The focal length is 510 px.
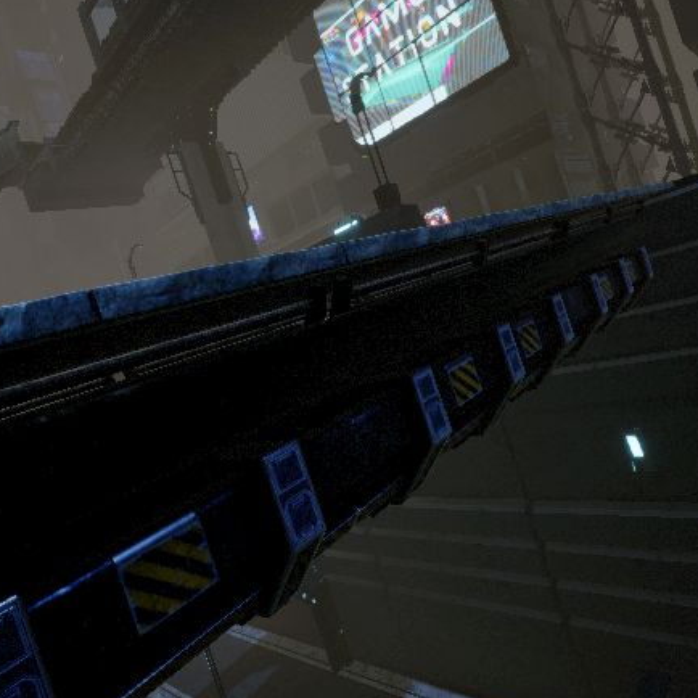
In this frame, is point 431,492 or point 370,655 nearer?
point 431,492

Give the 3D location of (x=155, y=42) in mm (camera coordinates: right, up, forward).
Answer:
(-7195, 11529, 18801)

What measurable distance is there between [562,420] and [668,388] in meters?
2.45

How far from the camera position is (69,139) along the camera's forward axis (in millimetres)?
25232

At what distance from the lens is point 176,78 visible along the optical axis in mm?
21003

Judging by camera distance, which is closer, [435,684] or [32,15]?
[435,684]

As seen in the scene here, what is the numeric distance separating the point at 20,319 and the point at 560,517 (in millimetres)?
12372

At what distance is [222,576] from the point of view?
270 centimetres

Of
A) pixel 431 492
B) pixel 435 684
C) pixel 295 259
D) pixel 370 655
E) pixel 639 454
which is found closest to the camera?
pixel 295 259

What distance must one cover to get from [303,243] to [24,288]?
54.0 meters

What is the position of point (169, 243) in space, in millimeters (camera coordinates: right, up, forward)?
(-18834, 11502, 55487)

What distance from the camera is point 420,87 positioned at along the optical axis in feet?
72.7

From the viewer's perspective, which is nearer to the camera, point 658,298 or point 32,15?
point 658,298

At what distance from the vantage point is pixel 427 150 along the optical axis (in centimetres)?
2322

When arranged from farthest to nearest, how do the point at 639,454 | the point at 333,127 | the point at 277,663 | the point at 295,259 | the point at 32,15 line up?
the point at 32,15
the point at 333,127
the point at 277,663
the point at 639,454
the point at 295,259

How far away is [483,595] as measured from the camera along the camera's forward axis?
14.2 m

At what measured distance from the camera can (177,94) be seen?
22.4 m

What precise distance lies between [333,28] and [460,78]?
8.00 metres

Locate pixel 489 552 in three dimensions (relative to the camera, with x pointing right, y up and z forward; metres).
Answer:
(3.69, -5.16, 13.60)

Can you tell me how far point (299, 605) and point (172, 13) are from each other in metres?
22.4

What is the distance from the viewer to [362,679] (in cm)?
1826

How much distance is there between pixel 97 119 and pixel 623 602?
26414 millimetres

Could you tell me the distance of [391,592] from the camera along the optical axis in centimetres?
1680
